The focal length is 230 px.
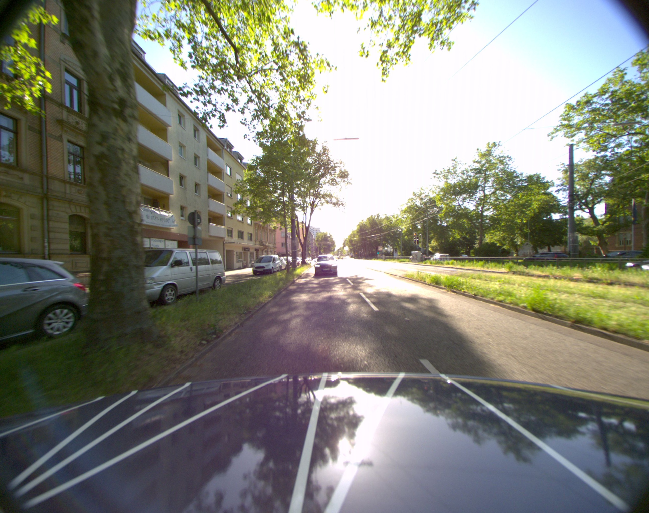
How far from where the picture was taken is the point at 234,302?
738 cm

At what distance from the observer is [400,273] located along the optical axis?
17.4 meters

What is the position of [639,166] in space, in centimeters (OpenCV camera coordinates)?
(2354, -690, 1711)

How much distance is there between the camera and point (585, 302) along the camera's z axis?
21.0 feet

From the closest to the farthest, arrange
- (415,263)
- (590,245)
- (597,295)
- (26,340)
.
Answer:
(26,340)
(597,295)
(415,263)
(590,245)

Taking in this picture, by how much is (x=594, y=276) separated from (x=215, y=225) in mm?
31701

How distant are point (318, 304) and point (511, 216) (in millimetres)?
36881

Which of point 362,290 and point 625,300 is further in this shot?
point 362,290

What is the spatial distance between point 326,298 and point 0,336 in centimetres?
747

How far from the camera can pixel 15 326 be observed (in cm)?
365

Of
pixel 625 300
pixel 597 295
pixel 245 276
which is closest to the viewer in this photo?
pixel 625 300

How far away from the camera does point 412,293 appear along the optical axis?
367 inches

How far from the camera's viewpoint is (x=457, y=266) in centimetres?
2162

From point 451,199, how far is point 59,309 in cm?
4468

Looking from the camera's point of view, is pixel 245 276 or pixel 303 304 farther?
pixel 245 276

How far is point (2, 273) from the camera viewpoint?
11.9ft

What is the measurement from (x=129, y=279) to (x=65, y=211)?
1323 cm

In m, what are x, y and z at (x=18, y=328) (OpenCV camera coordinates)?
(-4.92, 1.11, 3.65)

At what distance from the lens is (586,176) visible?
134 feet

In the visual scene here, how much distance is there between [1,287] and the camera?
410 cm

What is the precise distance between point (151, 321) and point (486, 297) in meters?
8.39

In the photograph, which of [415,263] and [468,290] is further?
[415,263]

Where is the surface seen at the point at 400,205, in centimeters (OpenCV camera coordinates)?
(2337, -1686, 7138)
